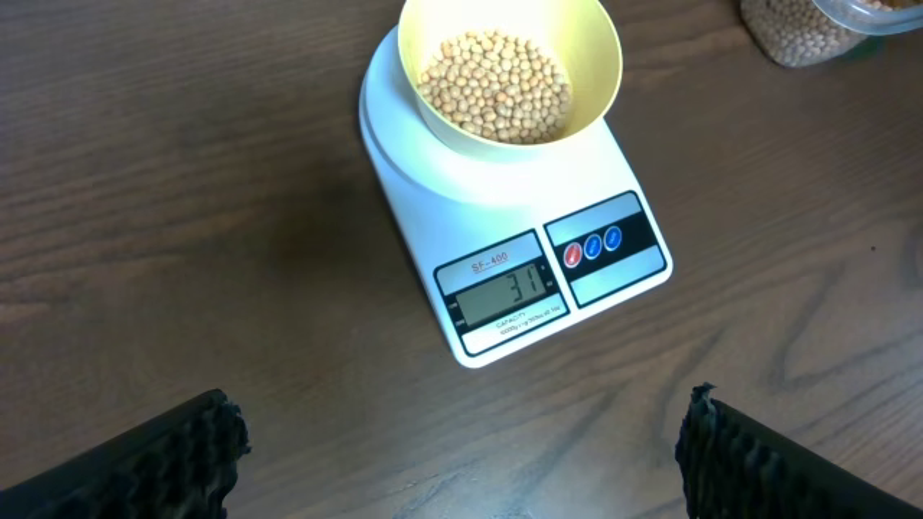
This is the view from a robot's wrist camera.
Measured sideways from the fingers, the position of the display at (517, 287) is 3.0 centimetres to the right.
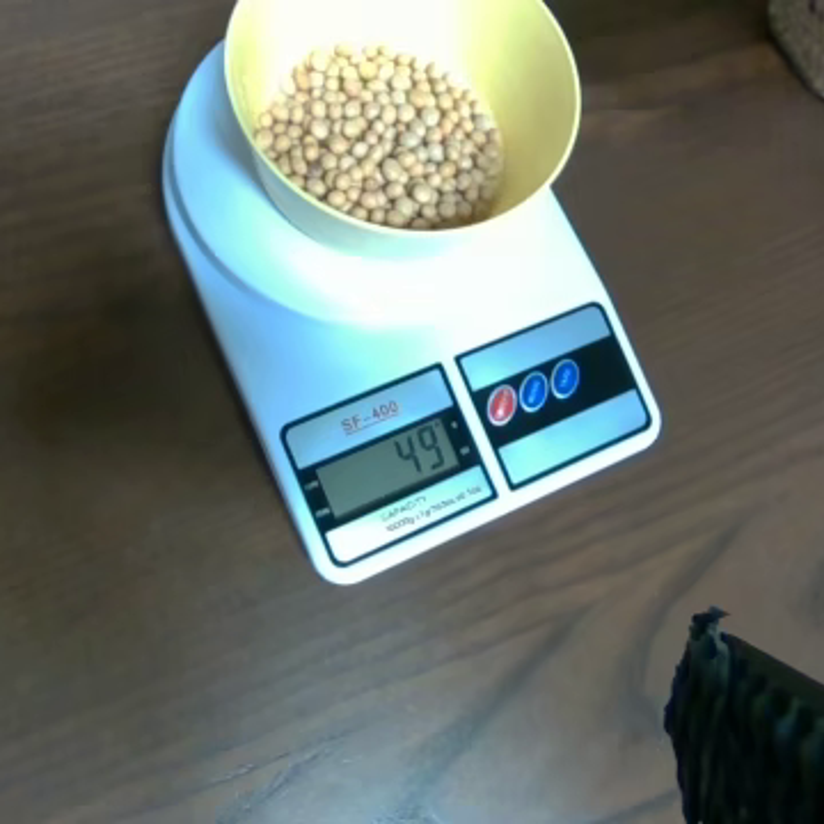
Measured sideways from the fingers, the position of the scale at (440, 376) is 4.1 centimetres to the right.
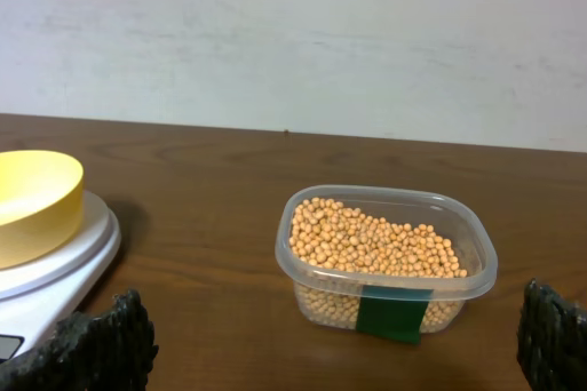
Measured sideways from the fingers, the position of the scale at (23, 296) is 21.9 centimetres to the left.
